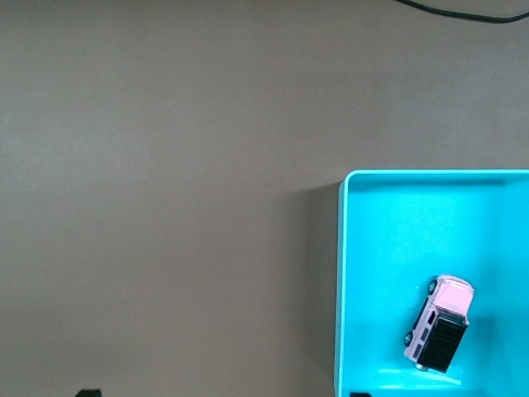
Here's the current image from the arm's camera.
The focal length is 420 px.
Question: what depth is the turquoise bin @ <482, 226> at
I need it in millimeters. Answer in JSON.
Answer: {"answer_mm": 556}

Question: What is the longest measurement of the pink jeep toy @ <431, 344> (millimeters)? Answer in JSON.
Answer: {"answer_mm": 130}

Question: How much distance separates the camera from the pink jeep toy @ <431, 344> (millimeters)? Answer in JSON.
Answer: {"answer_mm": 534}

